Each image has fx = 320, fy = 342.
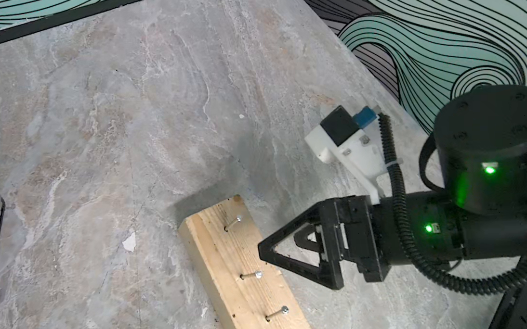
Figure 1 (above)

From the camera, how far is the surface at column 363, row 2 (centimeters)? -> 70.3
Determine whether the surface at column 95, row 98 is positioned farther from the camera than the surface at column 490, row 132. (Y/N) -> Y
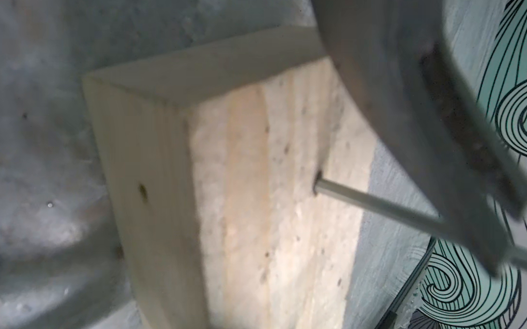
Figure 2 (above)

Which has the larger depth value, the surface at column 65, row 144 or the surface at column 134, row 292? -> surface at column 134, row 292
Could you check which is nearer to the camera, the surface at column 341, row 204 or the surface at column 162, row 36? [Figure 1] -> surface at column 341, row 204
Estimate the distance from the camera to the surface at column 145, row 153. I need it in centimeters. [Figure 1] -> 40.7
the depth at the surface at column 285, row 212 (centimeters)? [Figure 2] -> 8.0
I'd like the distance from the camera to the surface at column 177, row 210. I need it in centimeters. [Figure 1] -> 39.3
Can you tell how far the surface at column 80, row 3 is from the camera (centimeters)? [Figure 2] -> 6.5
